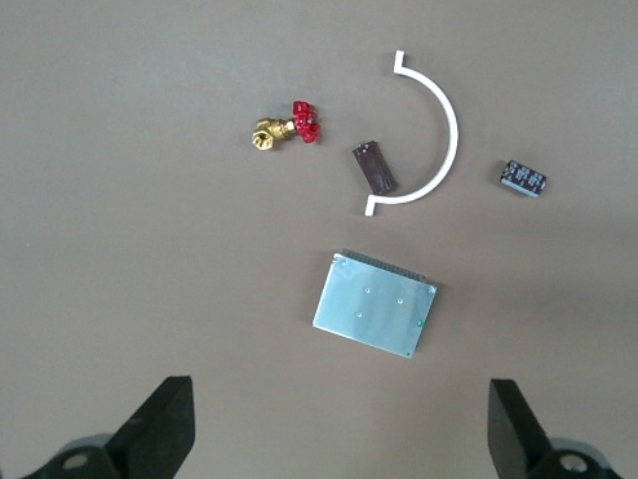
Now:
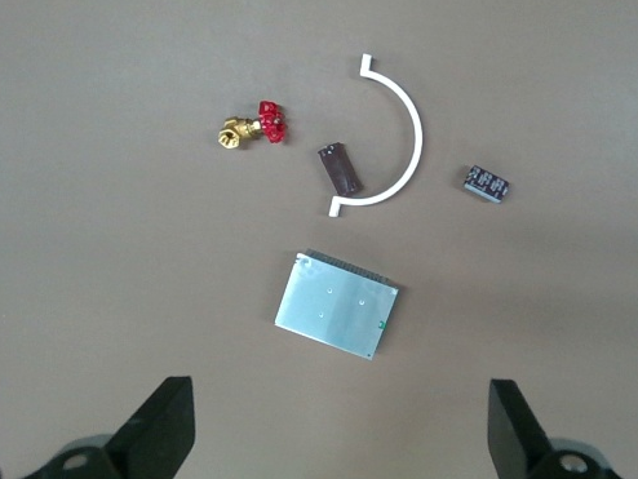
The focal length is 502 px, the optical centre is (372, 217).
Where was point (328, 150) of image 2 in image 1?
[363, 149]
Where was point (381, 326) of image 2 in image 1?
[420, 324]
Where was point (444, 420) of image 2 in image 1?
[484, 417]
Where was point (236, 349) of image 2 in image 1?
[274, 350]
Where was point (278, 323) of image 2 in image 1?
[316, 324]
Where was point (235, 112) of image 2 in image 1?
[267, 113]
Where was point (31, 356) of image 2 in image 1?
[69, 363]
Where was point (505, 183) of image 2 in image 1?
[543, 178]
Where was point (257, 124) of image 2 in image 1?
[291, 124]
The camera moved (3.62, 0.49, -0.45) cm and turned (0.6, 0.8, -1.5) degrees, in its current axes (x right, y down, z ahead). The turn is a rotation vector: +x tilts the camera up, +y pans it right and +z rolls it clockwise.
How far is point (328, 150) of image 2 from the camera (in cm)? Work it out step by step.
In image 1: (363, 149)
Lens distortion: small
With the camera's turn undone = (363, 149) rotated by (-0.6, -0.8, 1.5) degrees = (358, 154)
Parallax in x = 358 - 328 = 30 px
Pixels from centre = 358 - 372 = -14 px
Depth = (focal length * move right - pixels from centre * move ahead) / parallax = (502 * 3.62 - (-14) * (-0.45)) / 30 = (1817.24 - 6.3) / 30 = 1810.94 / 30 = 60.4 cm
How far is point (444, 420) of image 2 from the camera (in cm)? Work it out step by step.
In image 1: (484, 417)
Lens distortion: small
With the camera's turn undone = (484, 417) rotated by (-0.6, -0.8, 1.5) degrees = (472, 425)
Parallax in x = 472 - 444 = 28 px
Pixels from centre = 472 - 372 = 100 px
Depth = (focal length * move right - pixels from centre * move ahead) / parallax = (502 * 3.62 - 100 * (-0.45)) / 28 = (1817.24 - (-45)) / 28 = 1862.24 / 28 = 66.5 cm
